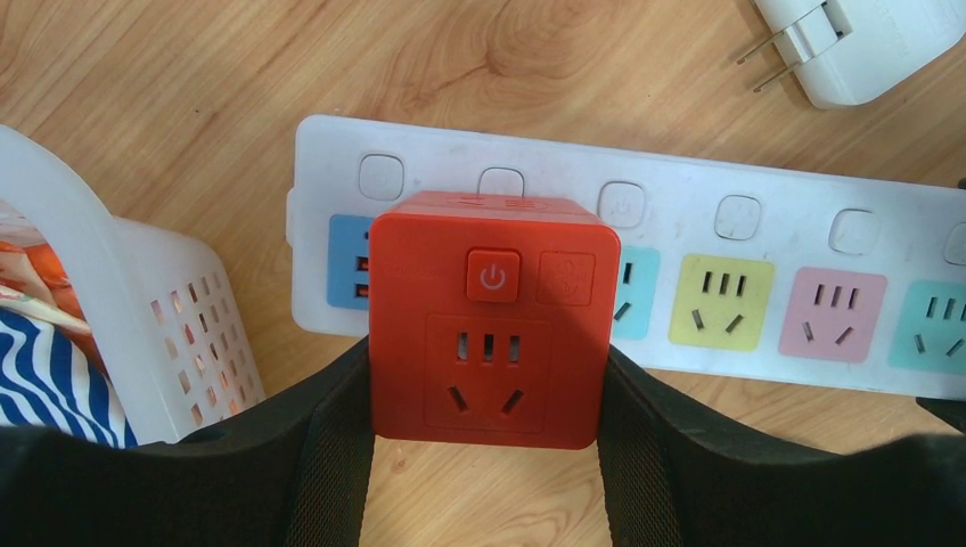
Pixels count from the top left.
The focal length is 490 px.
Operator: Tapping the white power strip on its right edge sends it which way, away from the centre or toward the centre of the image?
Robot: toward the centre
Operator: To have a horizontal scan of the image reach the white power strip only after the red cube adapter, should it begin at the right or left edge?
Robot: left
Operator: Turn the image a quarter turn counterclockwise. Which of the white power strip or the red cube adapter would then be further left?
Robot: the white power strip
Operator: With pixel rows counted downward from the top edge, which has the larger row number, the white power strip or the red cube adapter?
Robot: the red cube adapter
